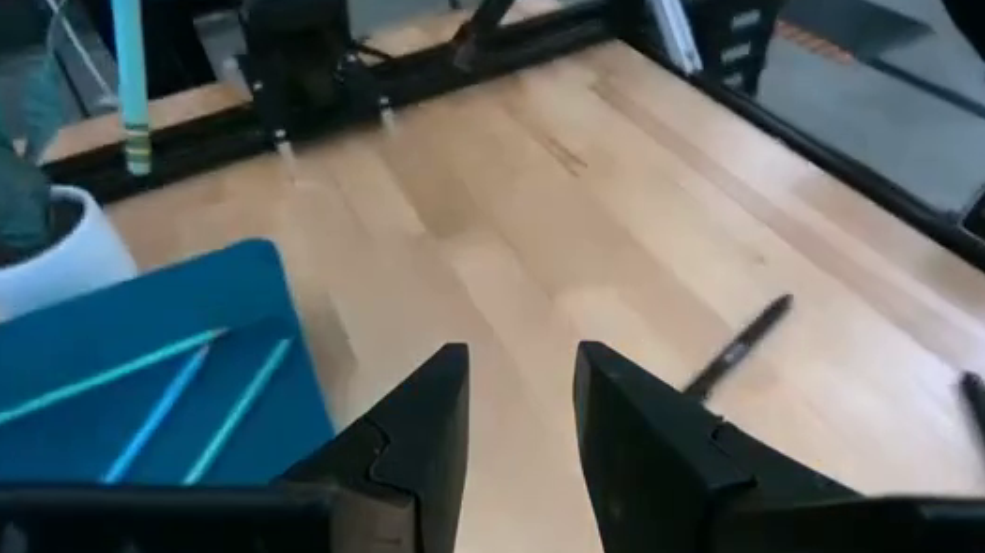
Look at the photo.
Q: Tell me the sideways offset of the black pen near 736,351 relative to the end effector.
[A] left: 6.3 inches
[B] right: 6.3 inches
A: [B]
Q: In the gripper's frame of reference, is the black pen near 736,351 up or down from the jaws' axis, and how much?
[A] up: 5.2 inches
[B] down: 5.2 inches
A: [B]
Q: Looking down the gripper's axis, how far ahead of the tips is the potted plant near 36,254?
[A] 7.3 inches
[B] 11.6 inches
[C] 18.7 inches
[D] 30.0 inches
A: [B]
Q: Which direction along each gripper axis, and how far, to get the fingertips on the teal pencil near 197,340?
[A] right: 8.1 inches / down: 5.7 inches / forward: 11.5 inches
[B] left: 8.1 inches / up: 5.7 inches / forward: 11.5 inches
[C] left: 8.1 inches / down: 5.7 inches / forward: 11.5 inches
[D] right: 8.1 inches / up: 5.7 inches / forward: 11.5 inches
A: [C]
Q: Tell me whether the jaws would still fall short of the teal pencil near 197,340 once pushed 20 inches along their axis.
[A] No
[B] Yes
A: [A]
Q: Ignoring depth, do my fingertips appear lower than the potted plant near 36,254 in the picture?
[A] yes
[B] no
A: [A]
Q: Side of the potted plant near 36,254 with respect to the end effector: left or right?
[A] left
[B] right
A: [A]
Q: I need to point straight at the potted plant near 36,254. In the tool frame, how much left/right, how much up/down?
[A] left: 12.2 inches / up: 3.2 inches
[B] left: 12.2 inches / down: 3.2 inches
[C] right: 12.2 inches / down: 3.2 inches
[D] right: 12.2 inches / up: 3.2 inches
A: [B]
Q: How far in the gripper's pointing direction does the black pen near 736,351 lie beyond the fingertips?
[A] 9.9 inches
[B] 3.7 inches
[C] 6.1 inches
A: [A]
